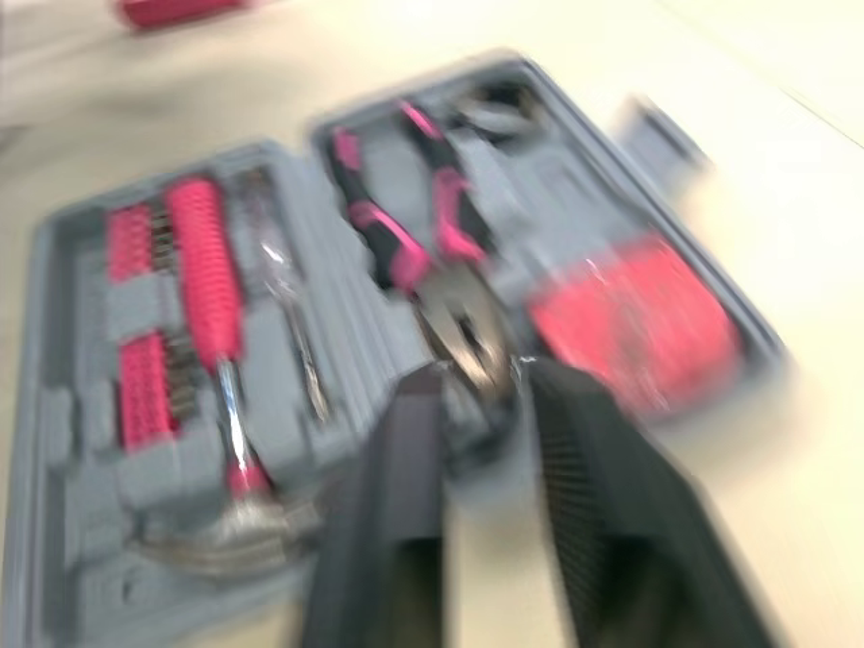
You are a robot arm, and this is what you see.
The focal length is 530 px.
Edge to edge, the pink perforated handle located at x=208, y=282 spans 2.3 centimetres.
